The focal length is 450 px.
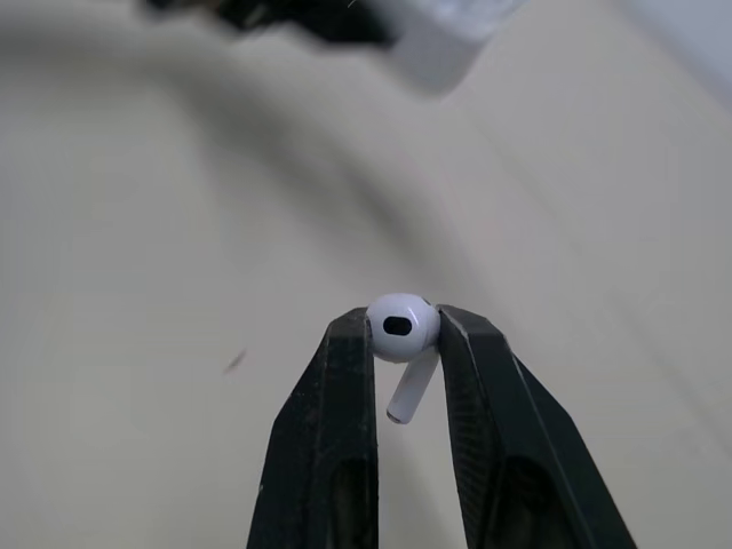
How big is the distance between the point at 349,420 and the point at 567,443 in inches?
1.23

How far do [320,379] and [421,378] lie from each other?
3.6cm

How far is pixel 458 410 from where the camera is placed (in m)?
0.08

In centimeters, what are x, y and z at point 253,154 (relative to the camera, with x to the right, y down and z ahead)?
(-6.2, -6.6, 24.2)

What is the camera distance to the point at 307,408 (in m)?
0.07

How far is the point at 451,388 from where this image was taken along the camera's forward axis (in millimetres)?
84

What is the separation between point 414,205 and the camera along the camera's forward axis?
0.26m

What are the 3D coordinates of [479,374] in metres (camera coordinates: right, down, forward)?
(0.018, 0.016, 0.069)

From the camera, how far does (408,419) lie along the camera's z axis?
10.7 cm

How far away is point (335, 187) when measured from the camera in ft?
0.82

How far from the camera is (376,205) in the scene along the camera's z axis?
0.830 feet

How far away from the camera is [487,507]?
0.06 m

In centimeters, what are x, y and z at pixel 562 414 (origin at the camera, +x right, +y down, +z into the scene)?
(2.9, 2.1, 6.6)

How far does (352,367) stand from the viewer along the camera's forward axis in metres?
0.07
